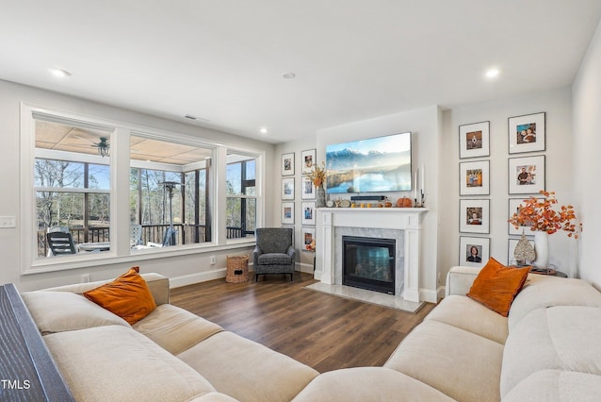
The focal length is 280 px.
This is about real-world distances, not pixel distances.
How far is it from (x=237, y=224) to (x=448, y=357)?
455 cm

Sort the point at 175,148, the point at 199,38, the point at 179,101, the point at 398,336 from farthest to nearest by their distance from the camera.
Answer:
1. the point at 175,148
2. the point at 179,101
3. the point at 398,336
4. the point at 199,38

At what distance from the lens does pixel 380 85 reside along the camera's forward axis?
3.06m

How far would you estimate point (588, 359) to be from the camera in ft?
3.18

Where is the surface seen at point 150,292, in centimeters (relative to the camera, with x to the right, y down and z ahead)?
(-114, 69, 215)

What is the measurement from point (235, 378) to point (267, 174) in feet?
15.5

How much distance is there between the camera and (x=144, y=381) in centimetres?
86

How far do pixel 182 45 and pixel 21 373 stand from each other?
2.32 metres

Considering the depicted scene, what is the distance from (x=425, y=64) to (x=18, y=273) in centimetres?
468

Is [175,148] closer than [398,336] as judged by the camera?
No

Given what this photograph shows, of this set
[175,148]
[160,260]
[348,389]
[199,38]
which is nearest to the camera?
[348,389]

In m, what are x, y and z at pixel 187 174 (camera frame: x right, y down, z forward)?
(-2.19, -0.52, 5.49)

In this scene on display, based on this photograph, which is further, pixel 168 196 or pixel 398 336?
pixel 168 196

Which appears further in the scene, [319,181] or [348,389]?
[319,181]

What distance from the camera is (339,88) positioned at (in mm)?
3141

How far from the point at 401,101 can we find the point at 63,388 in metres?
3.78

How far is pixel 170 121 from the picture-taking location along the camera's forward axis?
4338mm

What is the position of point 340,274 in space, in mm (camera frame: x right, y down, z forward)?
(639, 1168, 4514)

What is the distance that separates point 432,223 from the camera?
369cm

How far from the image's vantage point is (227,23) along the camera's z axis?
2.03 metres

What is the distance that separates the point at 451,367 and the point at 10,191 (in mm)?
4239

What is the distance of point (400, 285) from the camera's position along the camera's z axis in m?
3.87

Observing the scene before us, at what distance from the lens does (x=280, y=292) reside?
13.5ft
